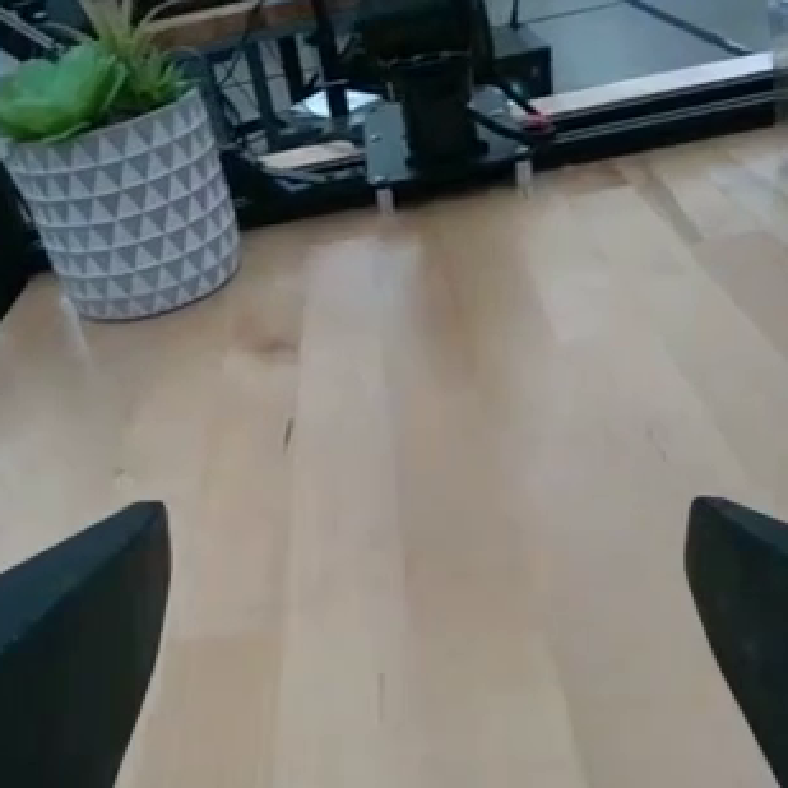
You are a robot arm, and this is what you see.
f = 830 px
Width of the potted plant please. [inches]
5.0 inches.

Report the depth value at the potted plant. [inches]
19.7 inches.

